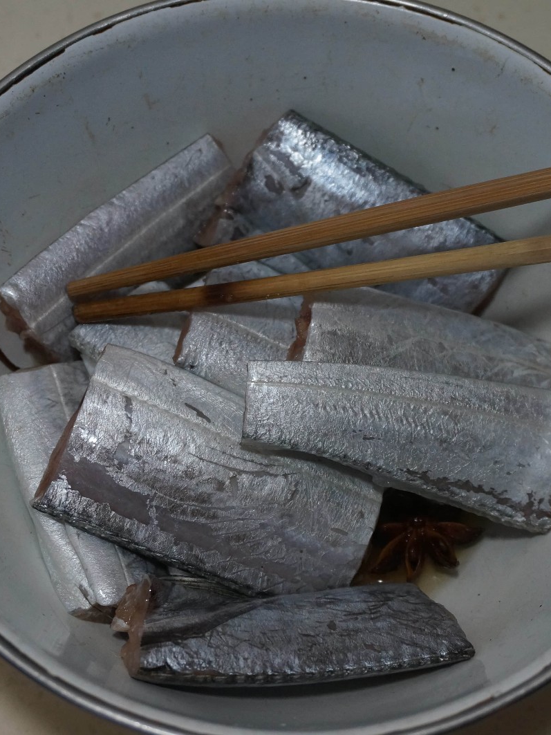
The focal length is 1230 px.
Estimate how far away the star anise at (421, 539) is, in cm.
33.9
